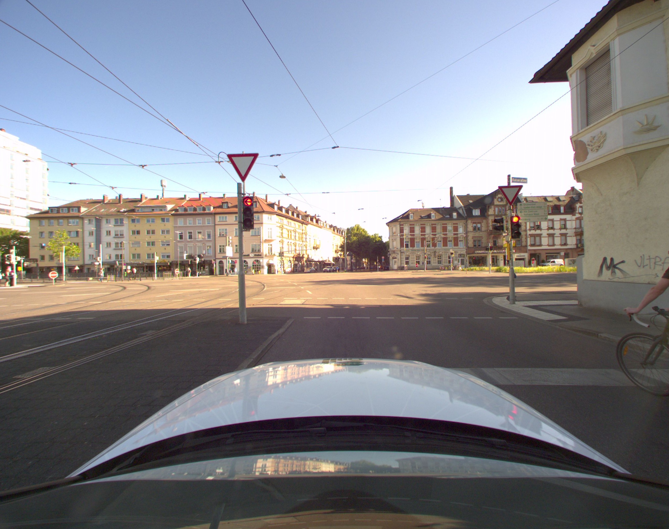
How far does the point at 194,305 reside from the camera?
9422 mm

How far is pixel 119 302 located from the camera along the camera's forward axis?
35.4 feet

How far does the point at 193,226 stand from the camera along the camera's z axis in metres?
58.4

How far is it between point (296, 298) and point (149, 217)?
65.3 metres

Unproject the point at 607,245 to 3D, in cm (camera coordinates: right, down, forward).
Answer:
(738, -47, 688)

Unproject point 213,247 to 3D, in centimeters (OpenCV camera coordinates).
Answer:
(-2932, -369, 5829)

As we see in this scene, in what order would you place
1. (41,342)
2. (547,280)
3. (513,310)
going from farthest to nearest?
1. (547,280)
2. (513,310)
3. (41,342)

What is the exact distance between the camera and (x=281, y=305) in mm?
8756

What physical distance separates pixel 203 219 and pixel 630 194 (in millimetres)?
65610

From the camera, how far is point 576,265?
773 centimetres

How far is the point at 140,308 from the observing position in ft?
29.4

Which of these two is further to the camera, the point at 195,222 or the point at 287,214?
the point at 287,214

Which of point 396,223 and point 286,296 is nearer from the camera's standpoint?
point 286,296

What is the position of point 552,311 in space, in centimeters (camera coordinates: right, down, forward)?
(619, 140, 725)

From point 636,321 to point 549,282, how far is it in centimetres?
1735

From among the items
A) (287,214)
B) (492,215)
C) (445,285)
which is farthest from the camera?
(287,214)

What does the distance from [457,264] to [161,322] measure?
195 ft

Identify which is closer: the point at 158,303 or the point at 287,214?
the point at 158,303

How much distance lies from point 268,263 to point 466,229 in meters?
46.3

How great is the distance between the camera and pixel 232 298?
37.1 feet

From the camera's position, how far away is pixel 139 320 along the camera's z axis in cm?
690

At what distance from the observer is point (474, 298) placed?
10.6m

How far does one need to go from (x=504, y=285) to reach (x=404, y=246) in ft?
140
